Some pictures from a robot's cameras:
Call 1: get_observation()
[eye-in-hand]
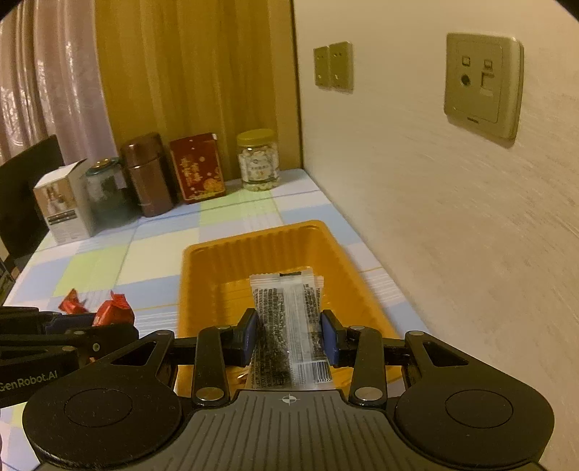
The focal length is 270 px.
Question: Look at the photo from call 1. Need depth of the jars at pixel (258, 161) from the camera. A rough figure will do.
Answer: 0.61m

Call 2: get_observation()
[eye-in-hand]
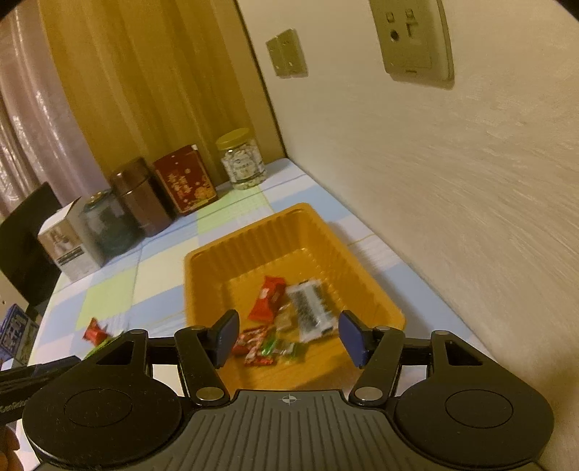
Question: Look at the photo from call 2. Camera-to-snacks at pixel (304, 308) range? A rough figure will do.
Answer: 0.33m

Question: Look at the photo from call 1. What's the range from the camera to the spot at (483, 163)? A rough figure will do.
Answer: 0.18m

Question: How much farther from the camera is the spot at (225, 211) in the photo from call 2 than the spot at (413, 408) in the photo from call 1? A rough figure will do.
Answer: 0.58m

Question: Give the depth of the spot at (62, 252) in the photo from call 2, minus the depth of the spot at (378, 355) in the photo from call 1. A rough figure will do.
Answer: 0.47m

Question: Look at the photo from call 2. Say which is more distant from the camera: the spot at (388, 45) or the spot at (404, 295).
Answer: the spot at (404, 295)

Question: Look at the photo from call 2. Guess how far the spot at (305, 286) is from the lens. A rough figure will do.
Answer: 0.35m

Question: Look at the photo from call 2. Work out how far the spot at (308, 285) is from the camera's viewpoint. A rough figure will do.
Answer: 0.35m

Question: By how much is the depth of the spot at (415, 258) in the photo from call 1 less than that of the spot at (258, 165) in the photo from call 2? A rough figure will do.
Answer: 0.33m

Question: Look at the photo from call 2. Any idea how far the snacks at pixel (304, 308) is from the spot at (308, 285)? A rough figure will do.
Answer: 0.04m

